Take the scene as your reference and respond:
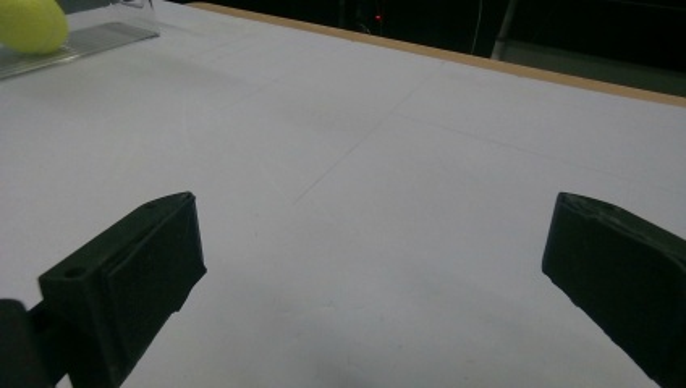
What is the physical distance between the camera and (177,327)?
143 mm

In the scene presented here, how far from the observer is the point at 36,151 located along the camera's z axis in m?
0.235

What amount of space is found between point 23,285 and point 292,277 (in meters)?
0.119

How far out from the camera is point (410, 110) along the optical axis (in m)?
0.295

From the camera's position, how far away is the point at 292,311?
15.1cm

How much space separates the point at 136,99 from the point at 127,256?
28.8 centimetres

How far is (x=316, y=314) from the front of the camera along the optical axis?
0.150 m

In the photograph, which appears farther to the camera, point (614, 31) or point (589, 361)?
point (614, 31)

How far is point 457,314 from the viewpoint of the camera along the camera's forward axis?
152mm

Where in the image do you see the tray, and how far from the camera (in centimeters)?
(89,41), 38.3 centimeters

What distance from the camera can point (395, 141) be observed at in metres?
0.257

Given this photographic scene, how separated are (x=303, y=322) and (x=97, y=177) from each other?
16.5cm

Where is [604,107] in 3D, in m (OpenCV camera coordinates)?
(0.231, -0.076, 0.308)

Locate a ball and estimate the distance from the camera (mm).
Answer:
(29,25), 330 mm

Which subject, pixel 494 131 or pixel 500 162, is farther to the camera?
pixel 494 131

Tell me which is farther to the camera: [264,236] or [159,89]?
[159,89]

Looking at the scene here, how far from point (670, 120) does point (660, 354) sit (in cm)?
32.6

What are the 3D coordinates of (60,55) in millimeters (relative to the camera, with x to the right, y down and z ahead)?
(-292, -143, 362)

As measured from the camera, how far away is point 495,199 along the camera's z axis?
0.693 feet
